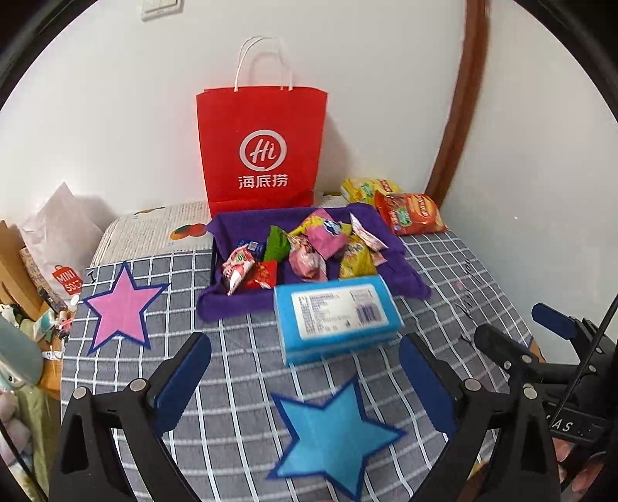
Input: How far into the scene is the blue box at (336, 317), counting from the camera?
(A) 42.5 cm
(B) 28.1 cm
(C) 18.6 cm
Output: B
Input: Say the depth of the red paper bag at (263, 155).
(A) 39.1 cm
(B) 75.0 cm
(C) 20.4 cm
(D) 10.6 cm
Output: A
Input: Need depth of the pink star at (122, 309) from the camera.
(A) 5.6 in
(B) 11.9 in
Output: B
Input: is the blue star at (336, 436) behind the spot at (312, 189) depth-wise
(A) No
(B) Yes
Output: A
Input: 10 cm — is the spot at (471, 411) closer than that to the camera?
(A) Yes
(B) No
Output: A
